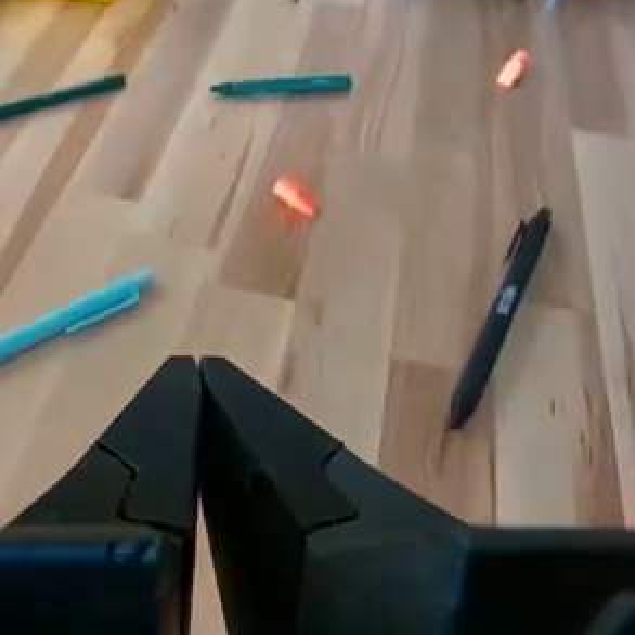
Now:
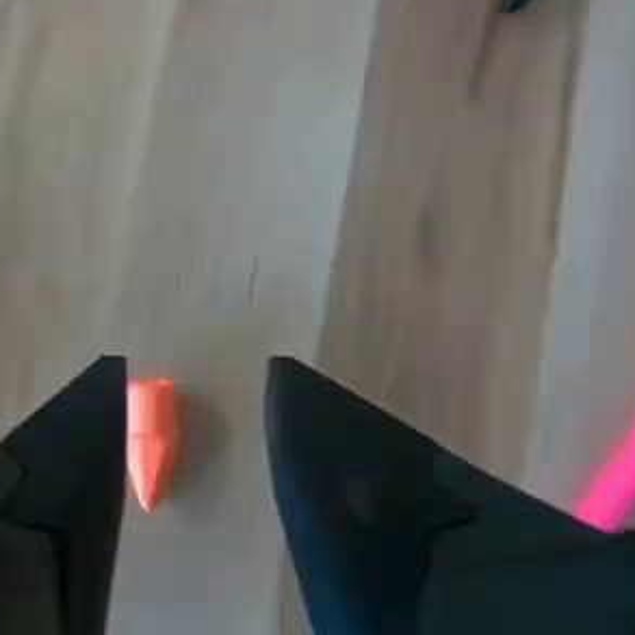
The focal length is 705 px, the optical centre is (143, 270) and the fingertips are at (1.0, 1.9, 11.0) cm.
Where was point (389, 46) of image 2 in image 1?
[390, 441]
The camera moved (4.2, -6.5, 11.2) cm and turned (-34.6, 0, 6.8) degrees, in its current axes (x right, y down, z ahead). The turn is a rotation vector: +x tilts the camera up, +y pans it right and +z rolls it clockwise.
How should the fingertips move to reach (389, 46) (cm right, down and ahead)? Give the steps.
Match in image 1: (390, 441)
Lens distortion: small
Corrected for the turn = (390, 441) rotated by (34.6, 0, -6.8) degrees = (396, -33)
Disparity in y = -33 − 46 = -79 px
Pixels from centre = -33 − 270 = -303 px
Depth = (focal length × move down − pixels from centre × move ahead) / disparity = (705 × (-6.5) − (-303) × 11.2) / (-79) = (-4582.5 − (-3393.6)) / (-79) = -1188.9 / (-79) = 15.0 cm
Right of the camera = (x − centre x) × depth / focal length = (389 − 143) × 15.0 / 705 = 5.2 cm
Down from the camera = (y − centre y) × depth / focal length = (46 − 270) × 15.0 / 705 = -4.8 cm
From the fingertips = (right, down, depth) − fingertips = (5.2, -4.8, 15.0) − (1.0, 1.9, 11.0) = (4.2, -6.7, 4.0) cm
If I closed now, would that point be between the fingertips? no
